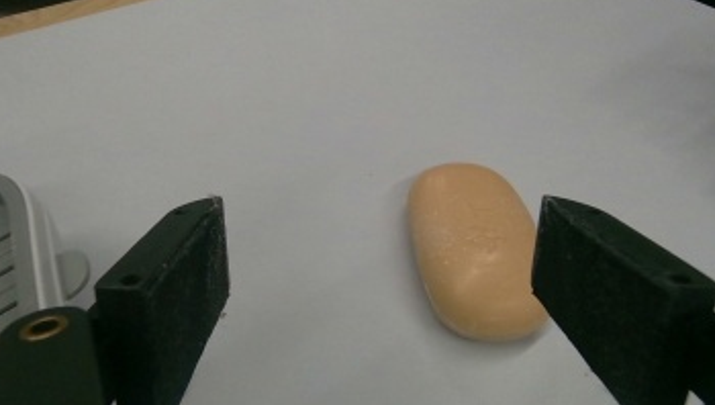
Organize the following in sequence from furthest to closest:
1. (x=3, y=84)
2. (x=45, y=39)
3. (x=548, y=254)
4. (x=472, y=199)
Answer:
(x=45, y=39), (x=3, y=84), (x=472, y=199), (x=548, y=254)

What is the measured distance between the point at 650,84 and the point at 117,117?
355 mm

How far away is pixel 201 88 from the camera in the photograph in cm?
28.5

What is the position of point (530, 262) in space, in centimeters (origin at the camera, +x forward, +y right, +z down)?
(18.9, 7.2, 2.5)

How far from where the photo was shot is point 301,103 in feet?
0.922

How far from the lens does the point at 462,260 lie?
7.30 inches

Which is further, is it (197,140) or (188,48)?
(188,48)

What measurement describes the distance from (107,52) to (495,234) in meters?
0.291

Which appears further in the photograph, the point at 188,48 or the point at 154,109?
the point at 188,48

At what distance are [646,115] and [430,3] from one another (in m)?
0.189

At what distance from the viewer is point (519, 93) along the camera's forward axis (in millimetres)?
301

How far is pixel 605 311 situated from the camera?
0.080 metres

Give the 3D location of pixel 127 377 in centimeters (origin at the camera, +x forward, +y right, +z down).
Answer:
(6.6, -3.5, 2.7)

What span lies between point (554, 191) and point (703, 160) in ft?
0.325

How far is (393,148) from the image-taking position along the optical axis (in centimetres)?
25.9

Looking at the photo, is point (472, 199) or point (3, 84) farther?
point (3, 84)

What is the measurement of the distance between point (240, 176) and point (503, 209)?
136 mm

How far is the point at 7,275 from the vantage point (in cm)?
14.8

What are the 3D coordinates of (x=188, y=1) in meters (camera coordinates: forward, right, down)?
(0.359, -0.141, -0.169)

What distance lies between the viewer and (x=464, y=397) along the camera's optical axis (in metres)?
0.173

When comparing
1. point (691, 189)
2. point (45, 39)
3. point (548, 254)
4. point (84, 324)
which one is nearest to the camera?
point (84, 324)

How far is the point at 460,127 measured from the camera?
27.4cm

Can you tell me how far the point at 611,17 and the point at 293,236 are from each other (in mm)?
337
